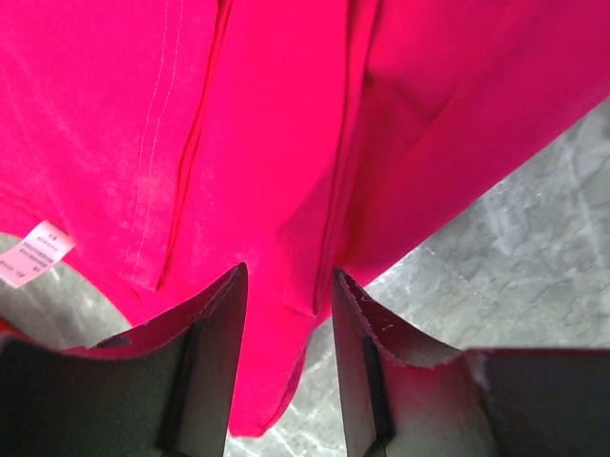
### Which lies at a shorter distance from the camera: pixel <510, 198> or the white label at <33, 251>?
Pixel <510, 198>

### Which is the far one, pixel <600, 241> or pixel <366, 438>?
Pixel <600, 241>

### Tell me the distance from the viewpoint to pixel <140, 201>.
187 millimetres

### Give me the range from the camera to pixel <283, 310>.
169 millimetres

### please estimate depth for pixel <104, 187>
189 millimetres

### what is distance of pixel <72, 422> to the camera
45 millimetres

